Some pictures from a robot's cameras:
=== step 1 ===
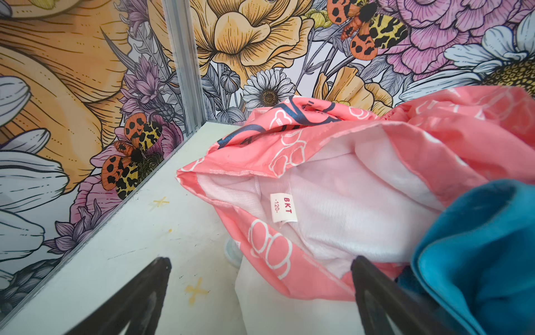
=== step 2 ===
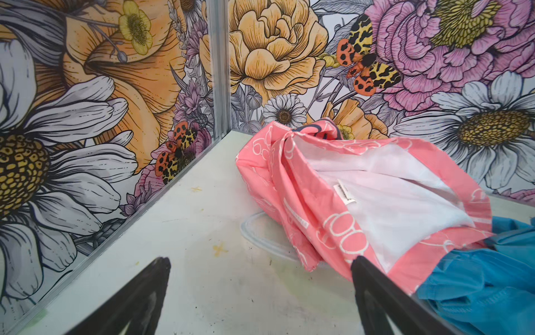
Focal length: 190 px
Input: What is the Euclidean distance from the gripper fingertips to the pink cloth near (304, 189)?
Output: Approximately 11.1 centimeters
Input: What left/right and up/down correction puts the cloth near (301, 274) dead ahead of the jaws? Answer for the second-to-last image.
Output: 2.7 centimeters to the right, 2.9 centimeters down
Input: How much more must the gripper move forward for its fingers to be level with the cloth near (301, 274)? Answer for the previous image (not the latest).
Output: Approximately 1.7 centimeters
